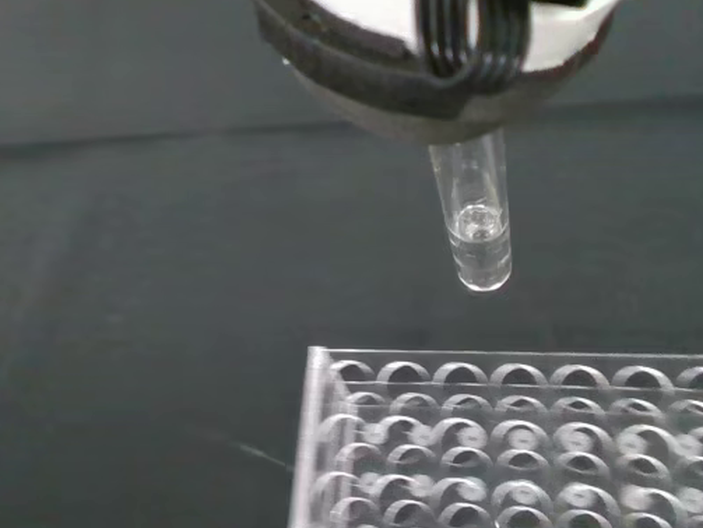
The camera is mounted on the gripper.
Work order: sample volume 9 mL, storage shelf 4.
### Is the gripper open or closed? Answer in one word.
Closed

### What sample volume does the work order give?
9 mL

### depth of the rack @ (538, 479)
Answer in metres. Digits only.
0.401

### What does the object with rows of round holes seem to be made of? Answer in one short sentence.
It seems to be made of clear plastic.

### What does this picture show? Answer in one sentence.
A clear tube with some clear liquid in it is held by a gripper above a dark surface, near a transparent rack with rows of round holes.

